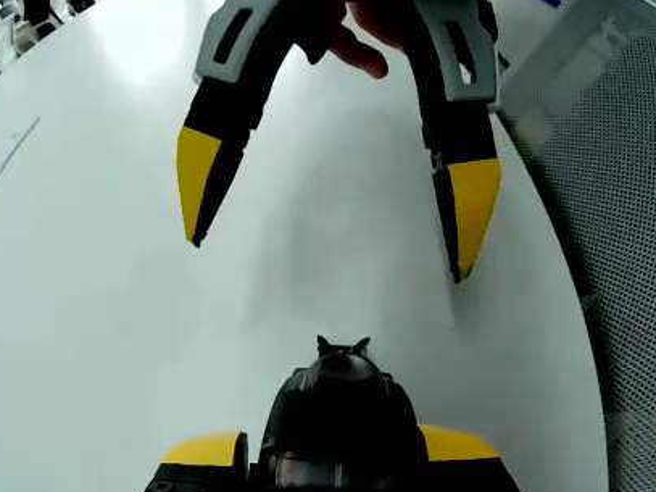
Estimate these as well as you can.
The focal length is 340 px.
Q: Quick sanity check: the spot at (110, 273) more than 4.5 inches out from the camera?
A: Yes
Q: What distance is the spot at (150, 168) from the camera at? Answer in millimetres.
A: Roughly 252 millimetres from the viewpoint.
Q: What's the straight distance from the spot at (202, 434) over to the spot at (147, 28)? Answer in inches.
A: My estimate is 27.7 inches.
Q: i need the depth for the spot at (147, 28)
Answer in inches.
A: About 20.0 inches from the camera.
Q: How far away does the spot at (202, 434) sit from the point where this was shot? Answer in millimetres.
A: Looks like 143 millimetres.
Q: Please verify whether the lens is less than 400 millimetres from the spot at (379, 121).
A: Yes
